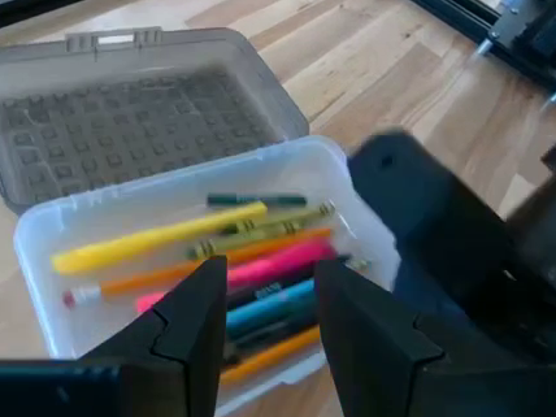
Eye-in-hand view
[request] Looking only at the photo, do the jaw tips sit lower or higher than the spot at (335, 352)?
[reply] higher
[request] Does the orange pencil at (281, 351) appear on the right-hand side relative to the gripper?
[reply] yes
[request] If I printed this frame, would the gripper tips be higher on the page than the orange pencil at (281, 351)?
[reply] yes
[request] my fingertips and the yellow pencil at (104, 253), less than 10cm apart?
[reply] no
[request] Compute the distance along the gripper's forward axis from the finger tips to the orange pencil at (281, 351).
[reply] around 11.3cm
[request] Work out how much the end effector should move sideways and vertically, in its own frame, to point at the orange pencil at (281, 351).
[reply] 1.5cm right, then 11.4cm down
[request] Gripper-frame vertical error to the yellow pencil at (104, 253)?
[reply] 5.8cm down
